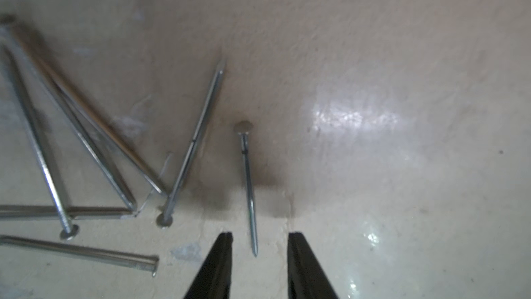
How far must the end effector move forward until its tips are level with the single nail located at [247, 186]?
1.0 centimeters
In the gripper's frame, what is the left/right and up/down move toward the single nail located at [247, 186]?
Left: 0.7 centimeters, up: 2.1 centimeters
